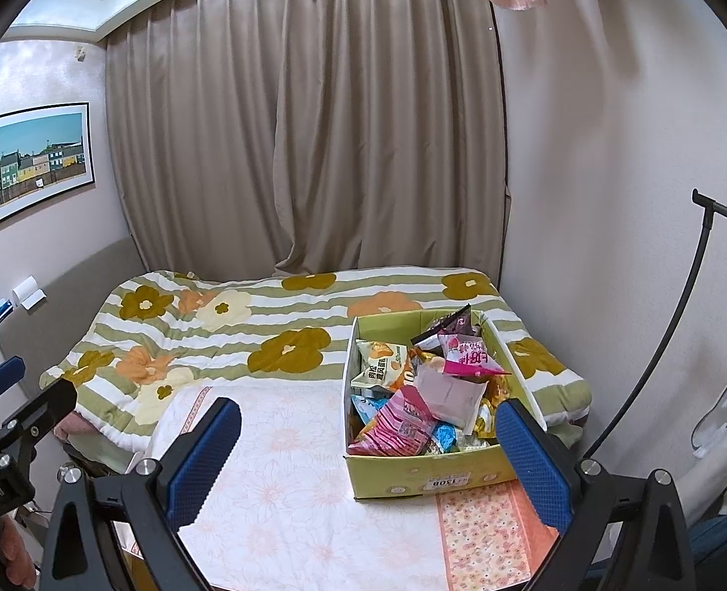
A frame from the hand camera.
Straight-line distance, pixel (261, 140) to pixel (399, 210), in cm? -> 82.3 cm
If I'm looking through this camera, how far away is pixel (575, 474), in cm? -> 5.8 cm
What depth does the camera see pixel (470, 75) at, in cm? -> 115.2 cm
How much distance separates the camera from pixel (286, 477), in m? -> 0.397 m
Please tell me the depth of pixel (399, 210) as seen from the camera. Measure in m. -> 1.533 m
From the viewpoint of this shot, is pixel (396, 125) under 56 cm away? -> no
